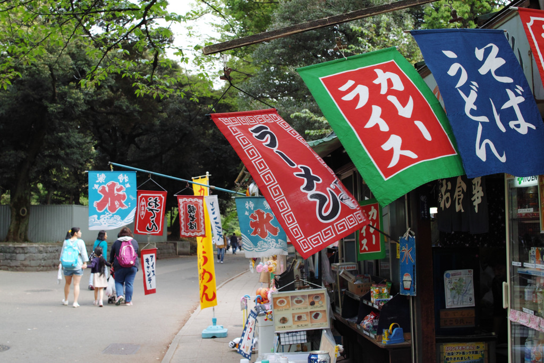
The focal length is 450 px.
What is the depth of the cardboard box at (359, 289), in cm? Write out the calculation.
Edge pixels: (348, 288), (370, 288)
Physical size: about 33.9 cm
Size in pixels = 370 - 348 = 22 px
Distance from the camera = focal length * physical size / size in pixels = 450 * 33.9 / 22 = 693.4 cm
